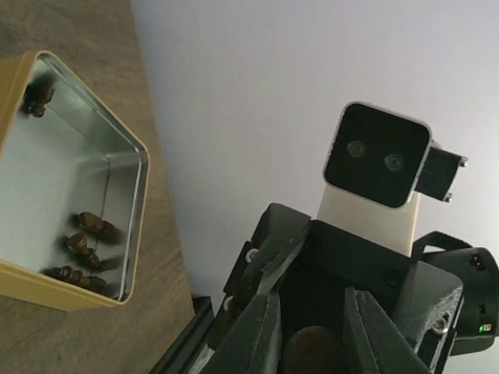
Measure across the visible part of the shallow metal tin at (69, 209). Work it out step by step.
Physical size ≈ 16.6 cm
Edges: (49, 269), (105, 107)
Size in the image = √((105 − 49)² + (269 − 107)²) = 171 px
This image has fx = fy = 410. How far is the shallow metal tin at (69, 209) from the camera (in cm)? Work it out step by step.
Depth = focal length × physical size / size in the image = 410 × 16.6 / 171 = 39.8 cm
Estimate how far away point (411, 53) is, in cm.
64.9
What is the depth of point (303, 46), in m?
0.661
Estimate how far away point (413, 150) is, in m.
0.187
